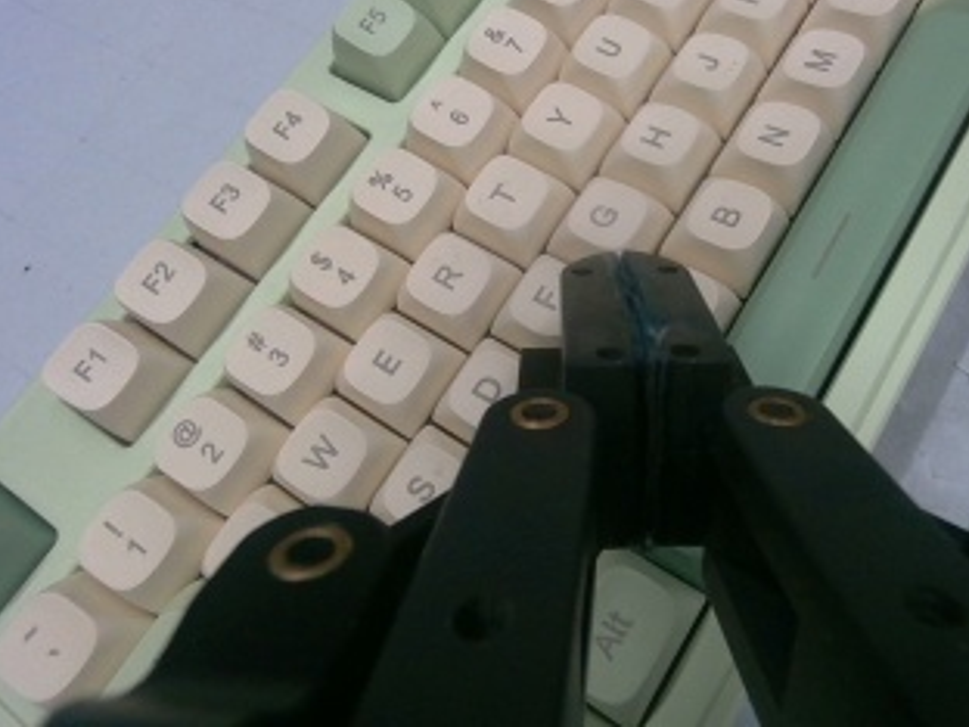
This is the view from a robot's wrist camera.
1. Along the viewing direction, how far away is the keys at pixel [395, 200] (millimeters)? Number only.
125
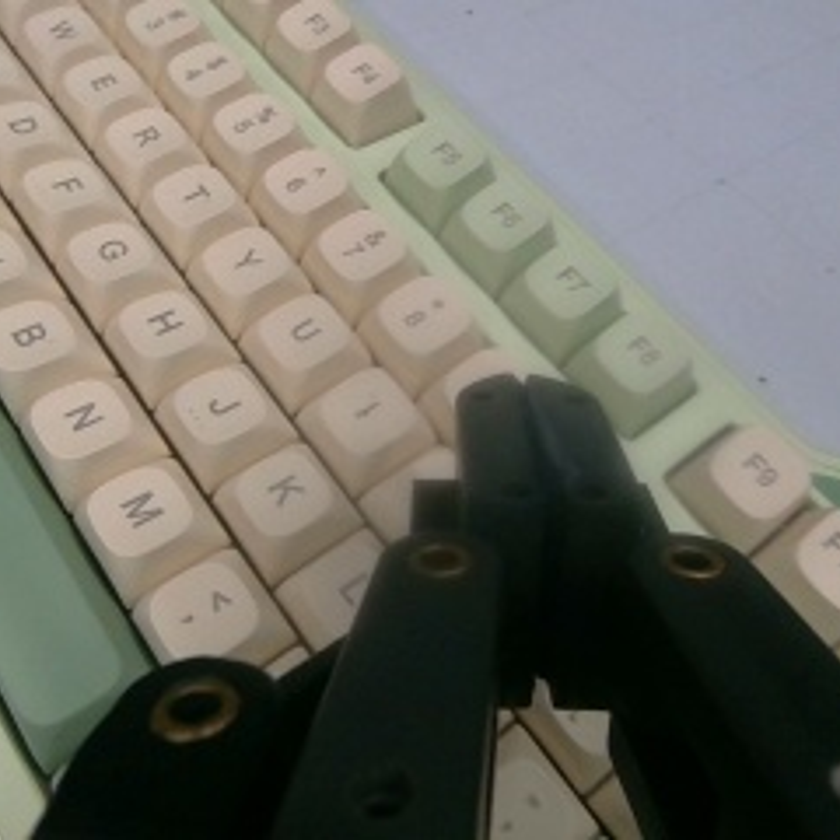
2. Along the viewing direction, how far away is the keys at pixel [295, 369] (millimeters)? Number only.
129
